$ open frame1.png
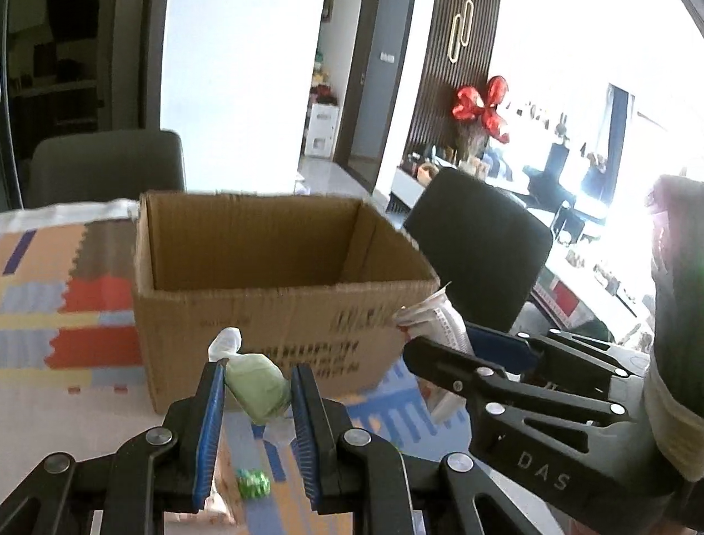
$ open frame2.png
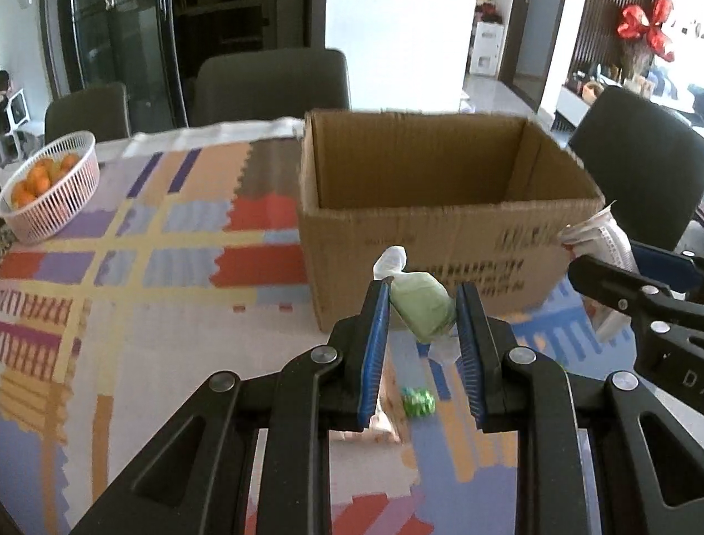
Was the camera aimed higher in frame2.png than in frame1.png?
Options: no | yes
no
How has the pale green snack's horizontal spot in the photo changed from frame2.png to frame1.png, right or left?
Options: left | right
left
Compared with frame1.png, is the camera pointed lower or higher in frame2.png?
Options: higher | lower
lower
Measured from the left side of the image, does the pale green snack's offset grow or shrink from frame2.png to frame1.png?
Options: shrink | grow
shrink
